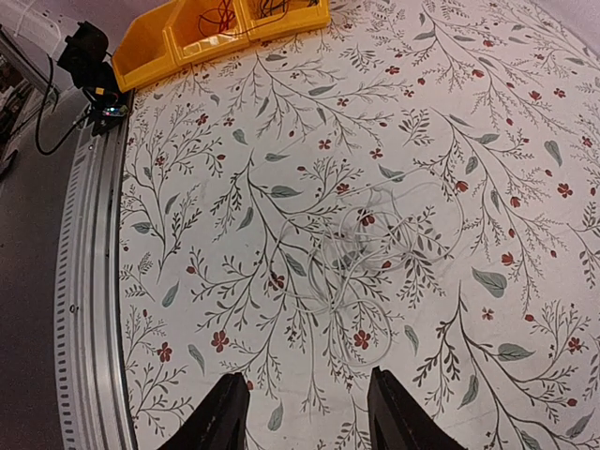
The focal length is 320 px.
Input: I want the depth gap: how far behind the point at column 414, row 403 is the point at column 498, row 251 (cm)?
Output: 16.3
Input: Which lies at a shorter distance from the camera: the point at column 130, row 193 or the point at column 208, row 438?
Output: point at column 208, row 438
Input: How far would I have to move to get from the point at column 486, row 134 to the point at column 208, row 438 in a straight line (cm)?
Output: 33.1
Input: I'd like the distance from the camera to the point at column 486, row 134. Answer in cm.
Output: 27.7
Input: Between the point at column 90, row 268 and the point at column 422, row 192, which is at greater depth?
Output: point at column 90, row 268
